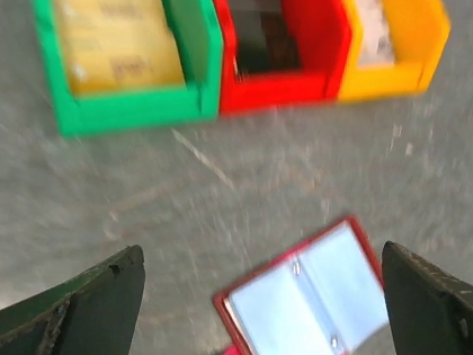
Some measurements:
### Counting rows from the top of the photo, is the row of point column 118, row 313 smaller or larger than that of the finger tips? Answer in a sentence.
The row number is larger for point column 118, row 313.

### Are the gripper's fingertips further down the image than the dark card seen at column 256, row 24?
Yes.

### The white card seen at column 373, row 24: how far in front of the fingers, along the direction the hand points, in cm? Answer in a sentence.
The approach depth from the fingertips to the white card seen at column 373, row 24 is about 37.0 centimetres.

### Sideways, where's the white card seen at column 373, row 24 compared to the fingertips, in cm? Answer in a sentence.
The TCP must translate sideways to align with the white card seen at column 373, row 24, by 11.7 centimetres to the right.

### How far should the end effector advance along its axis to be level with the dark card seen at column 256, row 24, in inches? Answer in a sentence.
The approach depth from the fingertips to the dark card seen at column 256, row 24 is about 12.4 inches.

